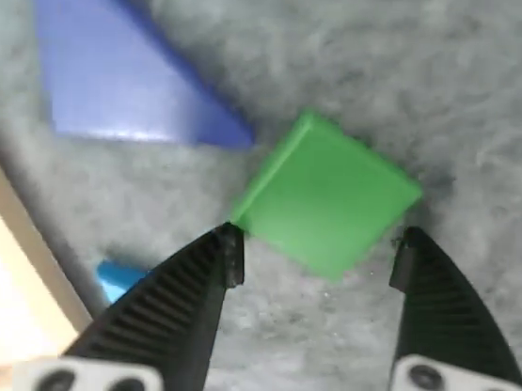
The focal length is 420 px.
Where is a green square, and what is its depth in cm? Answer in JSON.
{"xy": [330, 194], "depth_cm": 10.6}
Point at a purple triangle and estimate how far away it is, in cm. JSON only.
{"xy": [117, 80], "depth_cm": 9.4}
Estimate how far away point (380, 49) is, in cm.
9.8
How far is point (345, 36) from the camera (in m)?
0.097
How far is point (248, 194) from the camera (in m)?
0.110
